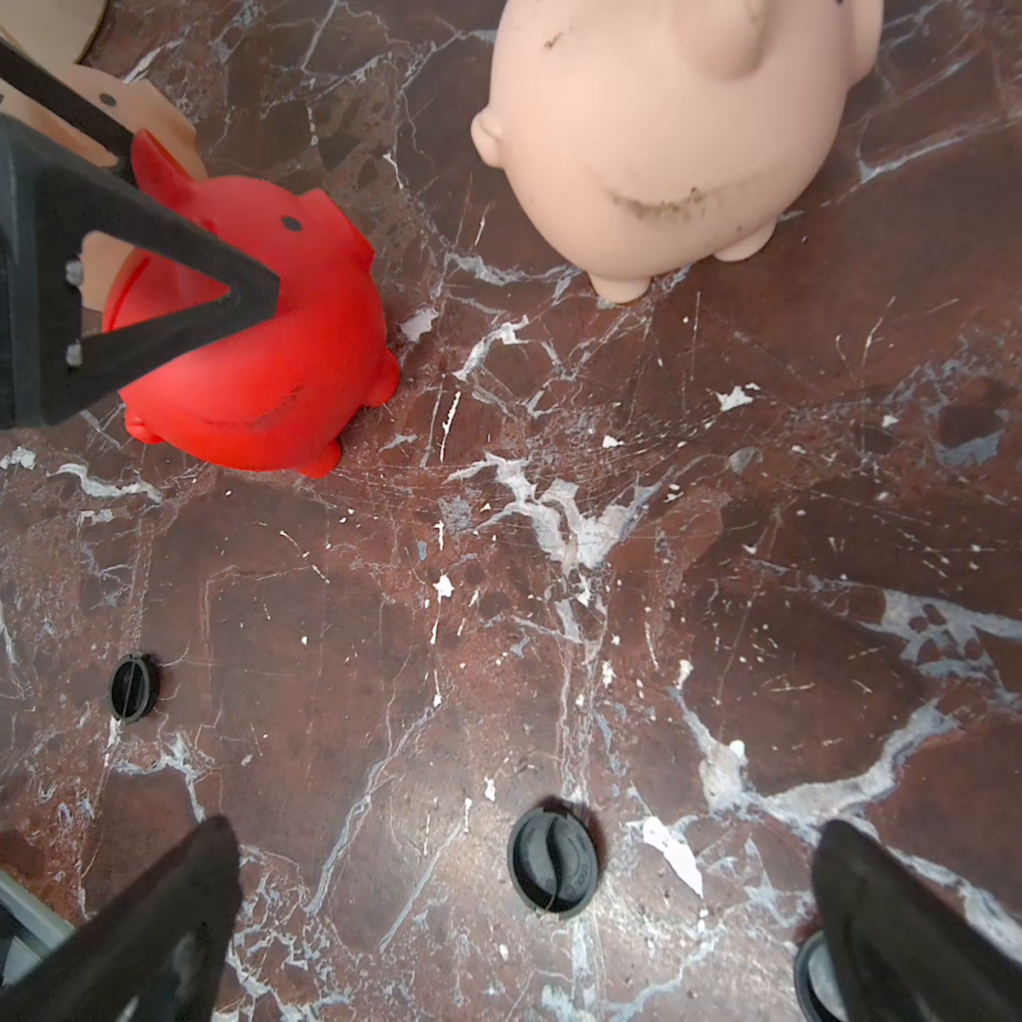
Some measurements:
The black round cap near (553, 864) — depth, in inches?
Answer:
Around 9 in
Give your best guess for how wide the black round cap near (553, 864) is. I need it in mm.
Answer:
Around 35 mm
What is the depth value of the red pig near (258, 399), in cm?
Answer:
Around 22 cm
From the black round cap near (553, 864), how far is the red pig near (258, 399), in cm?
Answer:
Around 20 cm
